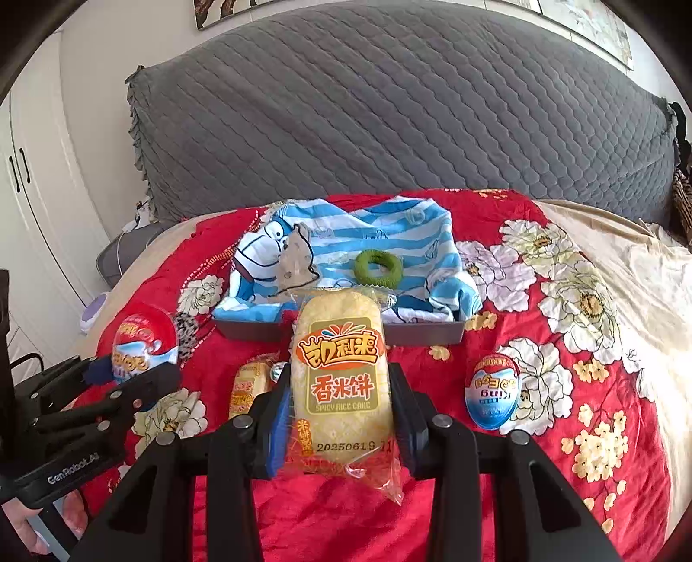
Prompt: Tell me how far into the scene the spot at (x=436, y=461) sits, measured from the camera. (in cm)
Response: 6.4 cm.

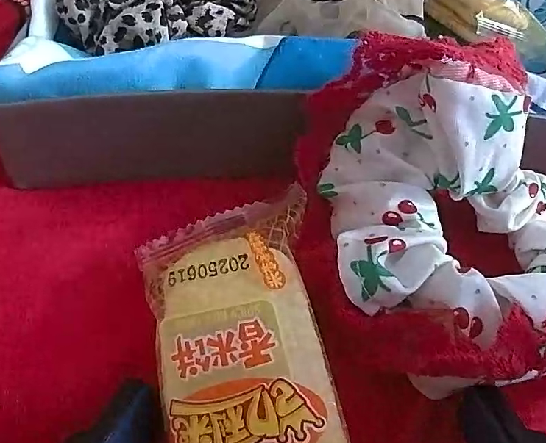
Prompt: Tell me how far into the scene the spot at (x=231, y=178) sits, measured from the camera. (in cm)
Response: 15.6 cm.

